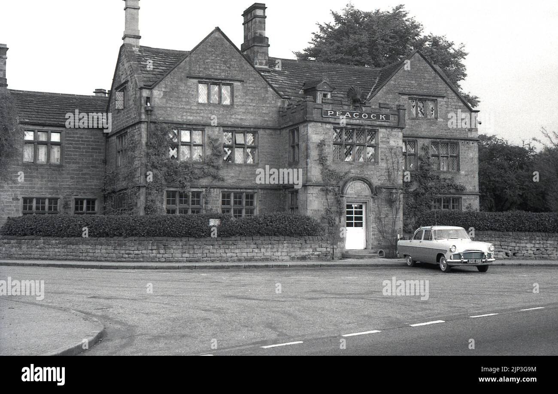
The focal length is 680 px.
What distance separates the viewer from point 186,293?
16578 millimetres

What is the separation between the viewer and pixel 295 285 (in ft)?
61.1

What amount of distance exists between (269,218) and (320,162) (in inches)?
164

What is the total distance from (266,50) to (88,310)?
971 inches

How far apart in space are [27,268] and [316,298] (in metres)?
13.3

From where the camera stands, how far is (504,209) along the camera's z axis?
45.4 m

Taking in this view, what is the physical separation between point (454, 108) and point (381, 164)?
7621mm

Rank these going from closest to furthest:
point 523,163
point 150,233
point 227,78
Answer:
point 150,233
point 227,78
point 523,163

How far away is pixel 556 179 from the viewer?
38375 mm

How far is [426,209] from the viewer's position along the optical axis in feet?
116

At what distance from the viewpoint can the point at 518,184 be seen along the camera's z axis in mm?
44125

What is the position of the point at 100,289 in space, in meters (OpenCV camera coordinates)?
(-4.62, 2.39, 17.45)

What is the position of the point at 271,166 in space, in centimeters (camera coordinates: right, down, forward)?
(-35, -151, 3319)

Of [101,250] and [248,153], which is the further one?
[248,153]

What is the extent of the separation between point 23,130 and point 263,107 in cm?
1192

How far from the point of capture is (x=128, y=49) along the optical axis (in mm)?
33125

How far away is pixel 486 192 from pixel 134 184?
79.9 ft

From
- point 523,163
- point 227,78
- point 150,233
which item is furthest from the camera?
point 523,163

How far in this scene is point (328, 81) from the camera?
34.7m

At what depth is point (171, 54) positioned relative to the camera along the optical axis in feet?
111

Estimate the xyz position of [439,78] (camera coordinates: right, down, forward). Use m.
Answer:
(8.74, -6.47, 36.81)

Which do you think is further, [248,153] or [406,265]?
[248,153]
